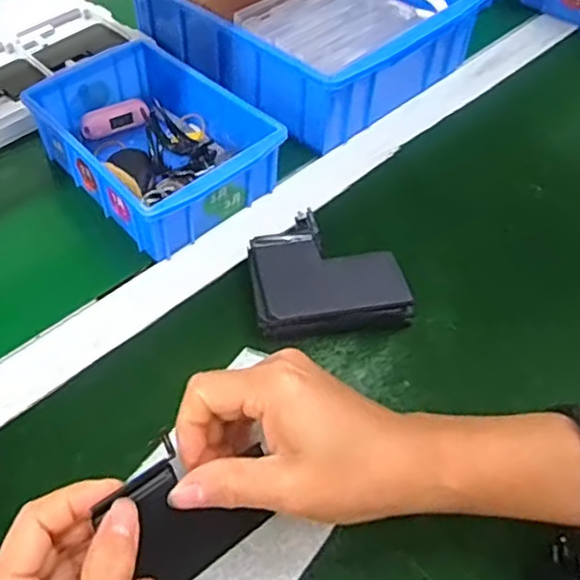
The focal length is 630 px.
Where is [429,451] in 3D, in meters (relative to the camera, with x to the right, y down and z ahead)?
(0.058, 0.068, 0.321)

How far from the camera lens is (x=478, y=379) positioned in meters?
0.426

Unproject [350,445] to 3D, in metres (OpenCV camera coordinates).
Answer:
(0.023, 0.064, 0.307)

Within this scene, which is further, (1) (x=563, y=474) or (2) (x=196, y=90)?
(2) (x=196, y=90)

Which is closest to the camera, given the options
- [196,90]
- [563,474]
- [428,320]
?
[563,474]

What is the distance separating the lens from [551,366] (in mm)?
435

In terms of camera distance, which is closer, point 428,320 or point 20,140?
point 428,320

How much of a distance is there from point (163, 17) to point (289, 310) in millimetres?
358

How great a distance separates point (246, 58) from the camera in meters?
0.528

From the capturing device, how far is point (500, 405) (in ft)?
1.362

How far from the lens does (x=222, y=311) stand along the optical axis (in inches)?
17.01

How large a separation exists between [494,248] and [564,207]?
0.069m

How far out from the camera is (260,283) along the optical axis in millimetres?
429

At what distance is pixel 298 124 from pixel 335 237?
11.9 centimetres

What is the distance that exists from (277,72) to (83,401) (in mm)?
299

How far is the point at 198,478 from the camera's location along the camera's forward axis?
31.3 cm

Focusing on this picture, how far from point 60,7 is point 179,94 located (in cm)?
24.4

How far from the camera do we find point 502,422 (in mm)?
346

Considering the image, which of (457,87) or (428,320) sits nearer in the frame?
(428,320)

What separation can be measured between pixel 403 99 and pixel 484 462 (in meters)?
0.369

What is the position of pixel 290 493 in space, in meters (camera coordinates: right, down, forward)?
(-0.003, 0.086, 0.308)

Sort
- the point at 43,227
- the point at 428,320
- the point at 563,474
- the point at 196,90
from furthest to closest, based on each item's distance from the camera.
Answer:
the point at 43,227
the point at 196,90
the point at 428,320
the point at 563,474

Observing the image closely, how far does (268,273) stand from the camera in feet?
1.418
